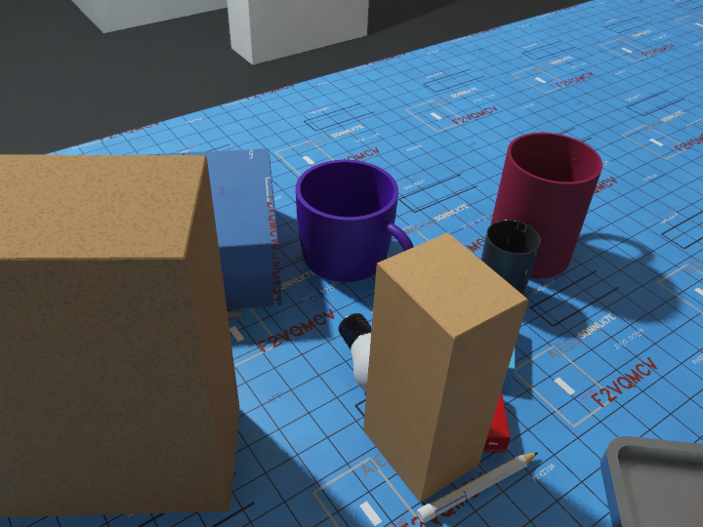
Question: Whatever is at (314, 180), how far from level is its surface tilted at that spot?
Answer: About 89 deg.

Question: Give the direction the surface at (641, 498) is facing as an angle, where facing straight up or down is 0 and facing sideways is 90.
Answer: About 0 deg.

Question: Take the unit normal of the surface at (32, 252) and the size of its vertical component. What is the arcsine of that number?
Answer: About 90 deg.

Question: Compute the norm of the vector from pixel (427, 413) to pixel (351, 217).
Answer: About 8.7 in.

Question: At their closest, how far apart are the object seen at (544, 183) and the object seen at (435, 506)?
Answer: About 7.9 in.

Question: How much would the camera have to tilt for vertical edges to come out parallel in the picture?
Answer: About 42 deg.

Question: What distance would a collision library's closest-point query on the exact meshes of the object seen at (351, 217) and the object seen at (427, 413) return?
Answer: About 4.5 in.

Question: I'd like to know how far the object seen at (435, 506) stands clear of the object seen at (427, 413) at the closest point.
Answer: About 0.2 in.

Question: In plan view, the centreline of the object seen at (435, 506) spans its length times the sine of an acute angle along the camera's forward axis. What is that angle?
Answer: About 29 deg.

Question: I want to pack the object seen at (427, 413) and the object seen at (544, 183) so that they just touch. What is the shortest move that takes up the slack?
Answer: About 7.3 in.

